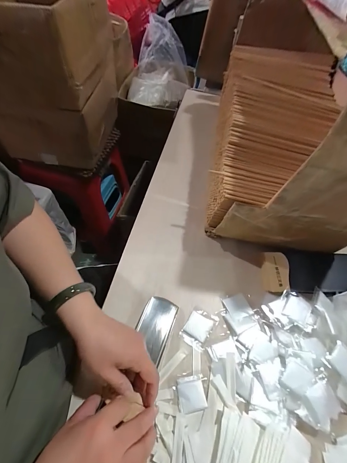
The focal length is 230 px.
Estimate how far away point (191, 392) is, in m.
0.343
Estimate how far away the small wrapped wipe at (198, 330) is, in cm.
39.7
